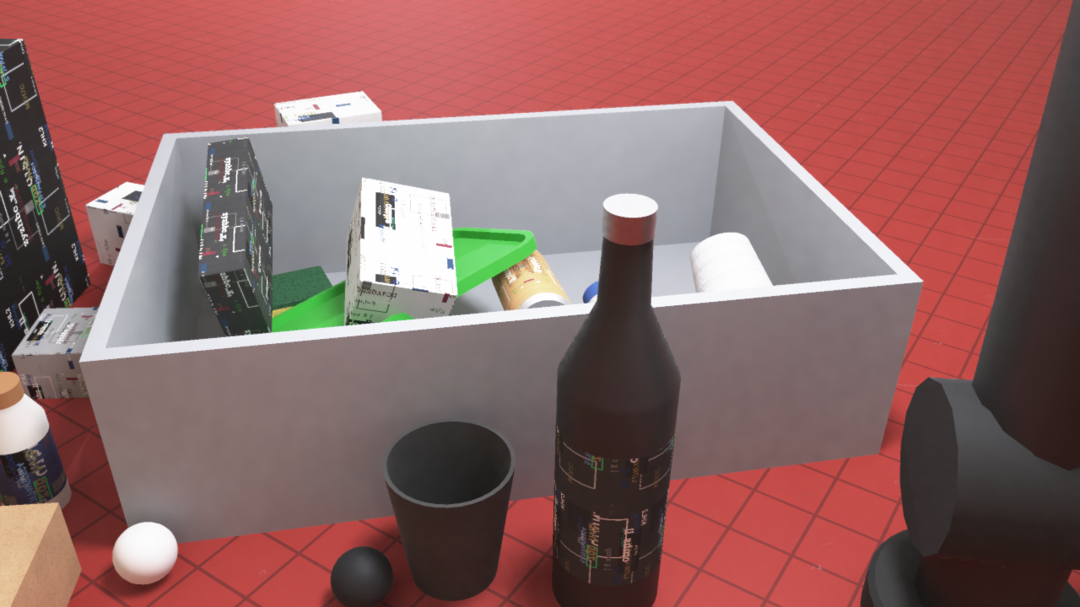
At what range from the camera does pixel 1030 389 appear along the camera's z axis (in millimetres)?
516

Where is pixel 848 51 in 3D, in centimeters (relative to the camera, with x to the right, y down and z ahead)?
(57.9, -47.5, 178.8)

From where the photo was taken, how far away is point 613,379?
55.2cm

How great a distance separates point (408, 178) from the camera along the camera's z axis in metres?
1.01

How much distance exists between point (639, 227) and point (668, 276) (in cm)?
54.6

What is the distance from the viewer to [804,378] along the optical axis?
74.7 centimetres

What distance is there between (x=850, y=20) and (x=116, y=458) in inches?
68.87

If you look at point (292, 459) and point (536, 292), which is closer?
point (292, 459)

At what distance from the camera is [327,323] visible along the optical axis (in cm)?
82.7

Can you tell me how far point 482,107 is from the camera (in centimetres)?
150.8

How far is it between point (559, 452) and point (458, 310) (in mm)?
409

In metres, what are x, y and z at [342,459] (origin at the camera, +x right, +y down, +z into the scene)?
(-0.145, 0.115, 0.701)

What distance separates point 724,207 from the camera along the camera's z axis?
106.9cm

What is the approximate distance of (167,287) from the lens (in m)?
0.84

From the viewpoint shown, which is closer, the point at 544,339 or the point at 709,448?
the point at 544,339

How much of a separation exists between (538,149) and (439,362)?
413mm

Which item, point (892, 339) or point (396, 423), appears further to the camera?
point (892, 339)

